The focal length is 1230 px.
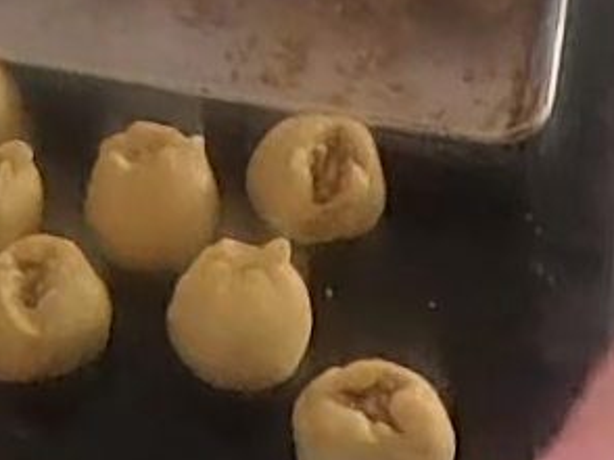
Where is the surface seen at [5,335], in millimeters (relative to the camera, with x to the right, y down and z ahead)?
(-152, 53, 611)

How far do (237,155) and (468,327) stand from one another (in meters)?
0.17

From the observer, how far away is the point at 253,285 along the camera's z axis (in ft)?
2.03

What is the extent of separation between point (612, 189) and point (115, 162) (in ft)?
1.00

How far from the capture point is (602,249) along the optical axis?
73.3 centimetres

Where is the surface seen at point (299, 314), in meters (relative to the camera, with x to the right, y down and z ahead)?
(-0.004, 0.043, 0.621)

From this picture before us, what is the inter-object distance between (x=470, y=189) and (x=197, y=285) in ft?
0.67

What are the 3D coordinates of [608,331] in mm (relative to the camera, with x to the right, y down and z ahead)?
(168, 57, 705)

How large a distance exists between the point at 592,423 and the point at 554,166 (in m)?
0.32

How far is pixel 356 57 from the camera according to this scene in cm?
81.4

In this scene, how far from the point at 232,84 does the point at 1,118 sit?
15.2 cm

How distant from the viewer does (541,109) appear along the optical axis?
717 millimetres

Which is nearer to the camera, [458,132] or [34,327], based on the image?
[34,327]

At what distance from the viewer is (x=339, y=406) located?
0.59m

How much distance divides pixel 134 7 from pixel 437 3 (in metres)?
0.20

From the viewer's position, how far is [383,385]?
59.5 centimetres

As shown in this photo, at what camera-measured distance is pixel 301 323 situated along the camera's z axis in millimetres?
621

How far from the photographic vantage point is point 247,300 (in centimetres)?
61.8

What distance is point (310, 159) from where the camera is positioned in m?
0.68
